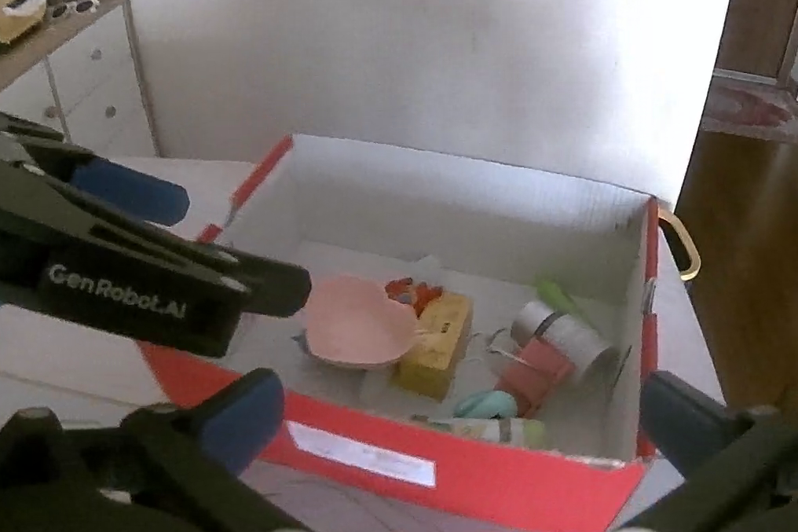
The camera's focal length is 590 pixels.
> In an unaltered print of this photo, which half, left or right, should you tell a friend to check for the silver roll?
right
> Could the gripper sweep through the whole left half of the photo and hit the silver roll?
no
